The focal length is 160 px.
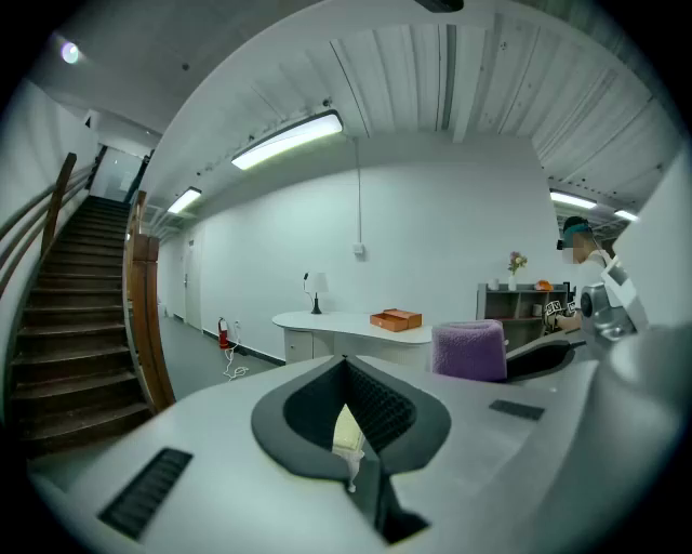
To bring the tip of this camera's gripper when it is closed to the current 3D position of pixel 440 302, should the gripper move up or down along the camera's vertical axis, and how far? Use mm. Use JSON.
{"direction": "down", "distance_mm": 168}

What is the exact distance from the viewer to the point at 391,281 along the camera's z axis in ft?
4.614

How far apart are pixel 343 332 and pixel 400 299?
673mm

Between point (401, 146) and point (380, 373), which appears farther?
point (401, 146)

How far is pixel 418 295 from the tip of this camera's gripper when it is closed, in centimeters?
137.3

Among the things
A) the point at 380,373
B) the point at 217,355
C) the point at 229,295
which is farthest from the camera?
the point at 229,295

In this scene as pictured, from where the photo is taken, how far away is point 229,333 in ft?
6.999

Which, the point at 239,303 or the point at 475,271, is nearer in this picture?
the point at 475,271

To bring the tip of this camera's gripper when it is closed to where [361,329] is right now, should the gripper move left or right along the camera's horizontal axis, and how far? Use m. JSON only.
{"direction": "right", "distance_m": 0.098}

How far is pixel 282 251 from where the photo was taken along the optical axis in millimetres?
1813

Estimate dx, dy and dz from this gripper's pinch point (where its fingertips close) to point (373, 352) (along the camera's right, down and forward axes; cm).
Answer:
(25.8, 64.9, 131.1)

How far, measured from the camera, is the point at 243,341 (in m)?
2.021

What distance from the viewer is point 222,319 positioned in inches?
82.07

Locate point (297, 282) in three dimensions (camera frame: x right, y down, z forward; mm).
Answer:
(-505, 72, 1723)

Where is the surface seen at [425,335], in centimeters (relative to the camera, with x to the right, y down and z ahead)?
(44.9, 33.3, 82.9)

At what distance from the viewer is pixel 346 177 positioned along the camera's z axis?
159.5cm

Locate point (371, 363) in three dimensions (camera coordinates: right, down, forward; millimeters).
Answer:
(18, 57, 100)

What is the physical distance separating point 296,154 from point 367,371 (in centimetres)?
245.3

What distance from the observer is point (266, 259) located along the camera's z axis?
1.897m

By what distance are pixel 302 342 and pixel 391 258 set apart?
100.9cm

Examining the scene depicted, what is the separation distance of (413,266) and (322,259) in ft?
2.852

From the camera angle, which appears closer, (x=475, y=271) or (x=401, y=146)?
(x=475, y=271)

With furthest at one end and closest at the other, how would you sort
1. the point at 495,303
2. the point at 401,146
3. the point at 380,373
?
the point at 401,146 → the point at 495,303 → the point at 380,373

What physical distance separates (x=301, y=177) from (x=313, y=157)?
312 millimetres

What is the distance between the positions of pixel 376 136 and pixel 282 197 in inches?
52.39

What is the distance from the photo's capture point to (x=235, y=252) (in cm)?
213.0

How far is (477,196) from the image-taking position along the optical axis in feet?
3.836
